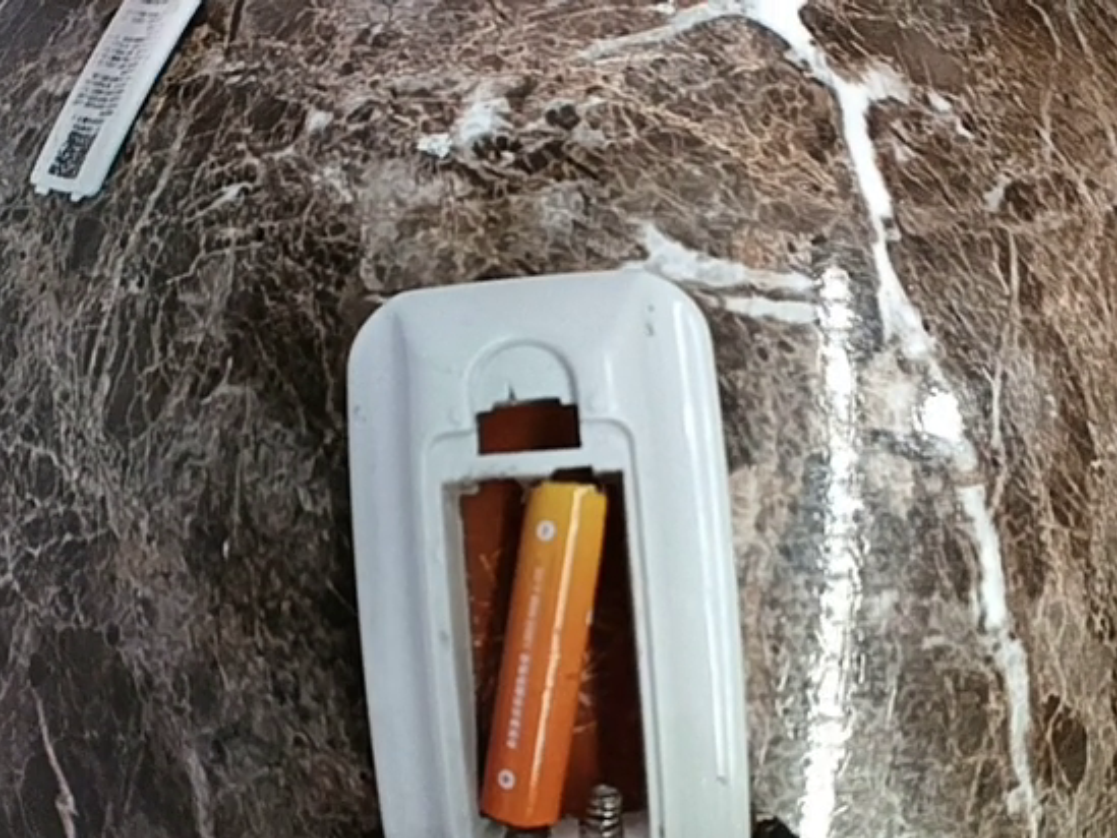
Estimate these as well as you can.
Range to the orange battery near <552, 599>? Around 8.2 centimeters
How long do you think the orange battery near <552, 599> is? Around 4.2 centimeters
